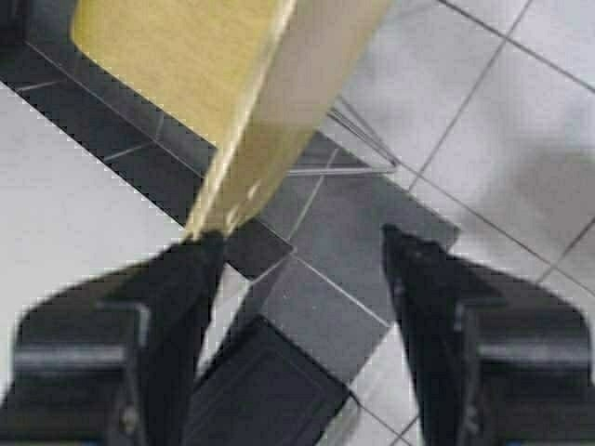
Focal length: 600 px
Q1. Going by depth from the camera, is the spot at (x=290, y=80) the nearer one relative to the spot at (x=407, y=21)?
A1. Yes.

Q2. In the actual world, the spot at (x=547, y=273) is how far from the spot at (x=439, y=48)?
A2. Roughly 443mm.

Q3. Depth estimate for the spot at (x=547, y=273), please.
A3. Depth: 1079mm.

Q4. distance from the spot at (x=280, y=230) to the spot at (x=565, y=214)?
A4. Looks like 570mm.

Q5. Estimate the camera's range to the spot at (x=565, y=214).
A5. Somewhere near 1027mm.

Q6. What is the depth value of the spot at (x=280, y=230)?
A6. It's roughly 1290mm from the lens.

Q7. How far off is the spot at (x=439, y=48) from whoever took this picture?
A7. Roughly 1013mm from the viewpoint.

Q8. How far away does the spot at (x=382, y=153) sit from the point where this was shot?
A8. 1127mm or so.

